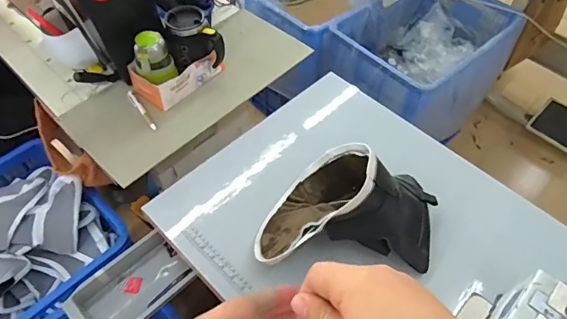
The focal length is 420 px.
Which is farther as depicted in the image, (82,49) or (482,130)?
(482,130)

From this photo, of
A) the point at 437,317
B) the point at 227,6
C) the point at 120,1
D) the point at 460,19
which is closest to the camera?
the point at 437,317

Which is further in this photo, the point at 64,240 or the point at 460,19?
the point at 460,19

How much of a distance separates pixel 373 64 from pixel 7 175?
41.47 inches

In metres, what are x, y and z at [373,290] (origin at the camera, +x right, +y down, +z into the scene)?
(0.051, 0.074, 0.236)

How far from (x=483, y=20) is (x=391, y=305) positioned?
164.1 cm

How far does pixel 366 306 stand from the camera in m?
0.23

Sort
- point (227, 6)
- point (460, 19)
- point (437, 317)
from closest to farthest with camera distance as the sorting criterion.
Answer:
1. point (437, 317)
2. point (227, 6)
3. point (460, 19)

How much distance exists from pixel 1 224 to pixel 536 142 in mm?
1896

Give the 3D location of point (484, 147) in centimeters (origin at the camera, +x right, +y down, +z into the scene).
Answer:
(91.8, -5.6, 191.1)

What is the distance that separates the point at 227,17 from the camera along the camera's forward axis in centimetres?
111.6

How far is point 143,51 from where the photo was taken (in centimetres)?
80.4

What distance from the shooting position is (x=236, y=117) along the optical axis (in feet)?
3.71

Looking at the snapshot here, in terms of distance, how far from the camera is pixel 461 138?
197.5cm

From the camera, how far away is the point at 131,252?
771 mm

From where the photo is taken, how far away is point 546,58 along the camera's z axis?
6.207 feet

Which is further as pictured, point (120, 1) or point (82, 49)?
point (82, 49)

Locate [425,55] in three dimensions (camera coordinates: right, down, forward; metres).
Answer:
(0.551, -0.401, 1.617)

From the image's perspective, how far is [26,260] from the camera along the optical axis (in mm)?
909

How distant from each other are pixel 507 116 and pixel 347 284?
1889mm

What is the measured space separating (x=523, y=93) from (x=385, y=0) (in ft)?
2.99

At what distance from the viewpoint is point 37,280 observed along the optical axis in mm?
936

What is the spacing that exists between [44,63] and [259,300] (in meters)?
0.93
